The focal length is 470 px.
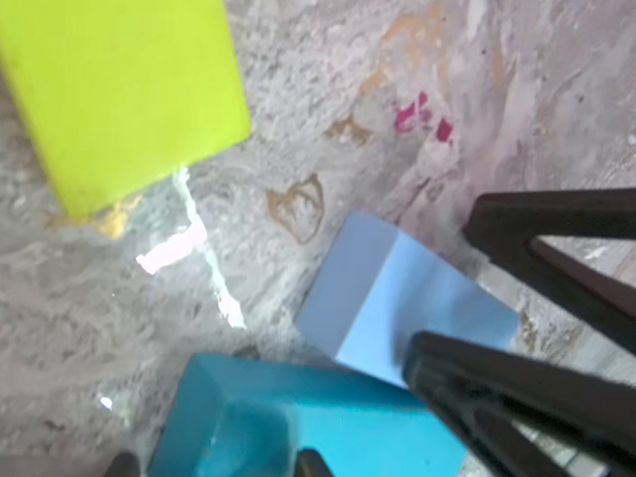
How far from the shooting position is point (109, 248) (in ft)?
0.253

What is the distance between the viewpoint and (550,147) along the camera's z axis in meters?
0.156

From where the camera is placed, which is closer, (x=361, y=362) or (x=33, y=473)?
(x=33, y=473)

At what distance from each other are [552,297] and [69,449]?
4.75 inches

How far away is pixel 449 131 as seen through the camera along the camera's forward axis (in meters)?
0.125

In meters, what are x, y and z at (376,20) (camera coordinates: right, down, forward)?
(0.011, -0.042, 0.099)

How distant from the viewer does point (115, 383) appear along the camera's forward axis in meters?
0.086

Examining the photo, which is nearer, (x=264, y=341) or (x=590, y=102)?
(x=264, y=341)

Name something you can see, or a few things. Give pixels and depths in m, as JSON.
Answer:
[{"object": "teal block", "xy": [366, 448], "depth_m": 0.117}]

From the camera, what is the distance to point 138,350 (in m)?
0.088

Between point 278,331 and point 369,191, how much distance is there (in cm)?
3.6

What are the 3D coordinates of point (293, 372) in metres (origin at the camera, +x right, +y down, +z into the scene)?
(-0.007, 0.028, 0.109)

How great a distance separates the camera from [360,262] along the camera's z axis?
0.346 feet

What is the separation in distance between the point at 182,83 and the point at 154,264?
35 millimetres

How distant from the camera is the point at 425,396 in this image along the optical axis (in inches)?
4.40

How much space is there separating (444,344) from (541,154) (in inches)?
3.00

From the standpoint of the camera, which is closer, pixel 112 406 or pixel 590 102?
pixel 112 406

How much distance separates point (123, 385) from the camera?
0.288 feet
